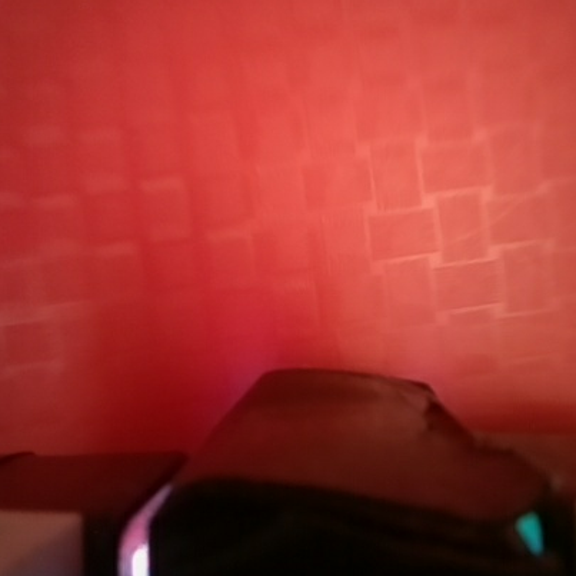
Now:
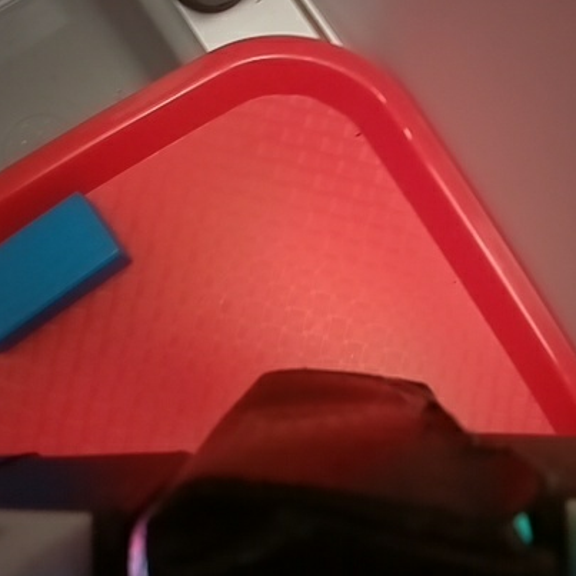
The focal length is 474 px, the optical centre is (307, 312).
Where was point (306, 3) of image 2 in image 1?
out of view
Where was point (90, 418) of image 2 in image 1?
[399, 5]
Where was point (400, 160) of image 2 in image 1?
out of view
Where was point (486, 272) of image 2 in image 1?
out of view
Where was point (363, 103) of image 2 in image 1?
out of view
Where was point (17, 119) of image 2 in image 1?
out of view
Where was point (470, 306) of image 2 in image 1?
out of view
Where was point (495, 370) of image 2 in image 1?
out of view
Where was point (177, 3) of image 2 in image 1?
out of view
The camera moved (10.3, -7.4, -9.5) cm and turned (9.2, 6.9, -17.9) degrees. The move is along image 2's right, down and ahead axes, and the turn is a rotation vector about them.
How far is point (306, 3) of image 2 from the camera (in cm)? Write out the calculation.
In image 1: out of view, so can't triangulate
Depth by eye ≈ 20.7 cm
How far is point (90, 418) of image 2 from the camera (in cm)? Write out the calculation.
In image 1: (399, 5)
Lens distortion: too large to triangulate
Depth by eye ≈ 18.0 cm
